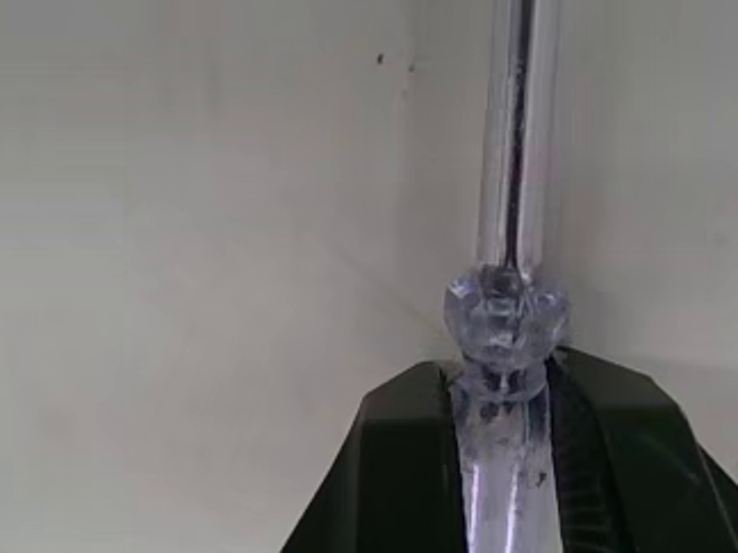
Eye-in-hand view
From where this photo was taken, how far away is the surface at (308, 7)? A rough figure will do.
Roughly 9 cm

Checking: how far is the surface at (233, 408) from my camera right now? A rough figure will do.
Roughly 11 cm

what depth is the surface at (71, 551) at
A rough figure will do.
Roughly 12 cm

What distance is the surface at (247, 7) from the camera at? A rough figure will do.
Roughly 9 cm

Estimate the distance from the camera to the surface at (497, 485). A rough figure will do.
Roughly 10 cm

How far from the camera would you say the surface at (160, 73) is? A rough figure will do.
Roughly 9 cm

